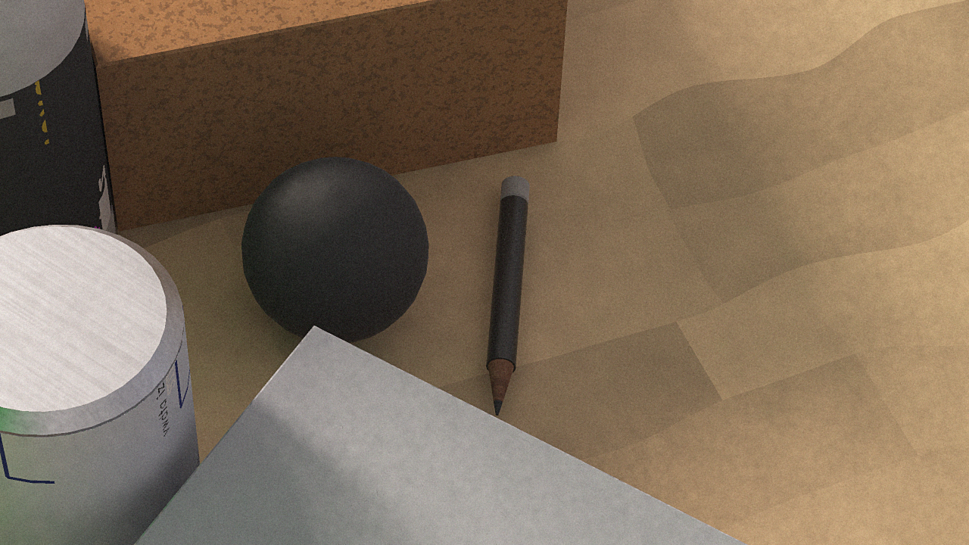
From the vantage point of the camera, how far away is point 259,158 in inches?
30.53

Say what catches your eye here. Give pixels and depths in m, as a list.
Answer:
- pen (507, 286): 0.763 m

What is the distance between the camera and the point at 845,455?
738 mm

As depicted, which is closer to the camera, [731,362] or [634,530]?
[634,530]

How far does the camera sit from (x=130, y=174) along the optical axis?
2.505 feet

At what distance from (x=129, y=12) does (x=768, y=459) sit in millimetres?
234

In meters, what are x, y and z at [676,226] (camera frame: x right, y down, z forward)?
(0.062, -0.015, 0.792)

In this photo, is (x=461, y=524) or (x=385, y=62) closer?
(x=461, y=524)

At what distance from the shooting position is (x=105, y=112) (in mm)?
739

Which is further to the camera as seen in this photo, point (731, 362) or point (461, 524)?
point (731, 362)

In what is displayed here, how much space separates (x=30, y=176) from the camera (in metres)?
0.713

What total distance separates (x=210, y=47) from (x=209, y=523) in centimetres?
17.7

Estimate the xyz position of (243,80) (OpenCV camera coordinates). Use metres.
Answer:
(-0.073, -0.058, 0.746)

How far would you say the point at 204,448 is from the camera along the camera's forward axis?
28.83 inches

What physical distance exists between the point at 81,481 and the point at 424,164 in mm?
226

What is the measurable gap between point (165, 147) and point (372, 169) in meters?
0.069

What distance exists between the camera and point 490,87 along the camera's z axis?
2.565ft

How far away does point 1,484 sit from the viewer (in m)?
0.611
